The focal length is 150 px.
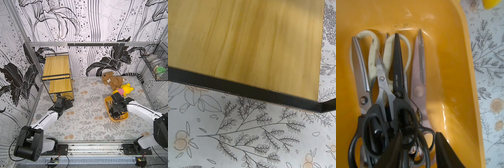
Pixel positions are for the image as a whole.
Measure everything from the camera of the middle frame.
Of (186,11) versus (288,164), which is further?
(186,11)

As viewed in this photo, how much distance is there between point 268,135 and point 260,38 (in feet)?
0.354

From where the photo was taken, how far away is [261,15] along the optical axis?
20.3cm

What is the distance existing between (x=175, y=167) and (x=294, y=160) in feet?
0.394

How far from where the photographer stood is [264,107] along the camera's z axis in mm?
180

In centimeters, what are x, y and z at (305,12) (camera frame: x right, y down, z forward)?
(7.6, -9.3, 21.7)

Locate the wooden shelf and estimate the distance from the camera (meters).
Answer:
(234,20), 0.194 meters

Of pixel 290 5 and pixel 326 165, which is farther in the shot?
pixel 290 5

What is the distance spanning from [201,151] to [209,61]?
85 millimetres

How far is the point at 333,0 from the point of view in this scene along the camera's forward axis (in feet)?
0.826

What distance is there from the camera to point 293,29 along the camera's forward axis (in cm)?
20.6

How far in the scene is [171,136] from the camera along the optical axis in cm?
15.8

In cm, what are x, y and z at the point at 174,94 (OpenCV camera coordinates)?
(-7.5, 1.1, 17.0)

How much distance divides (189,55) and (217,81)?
37 mm

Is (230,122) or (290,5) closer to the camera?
(230,122)

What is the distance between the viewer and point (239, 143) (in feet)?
0.539

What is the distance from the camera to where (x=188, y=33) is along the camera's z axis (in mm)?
179

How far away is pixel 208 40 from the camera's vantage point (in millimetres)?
181
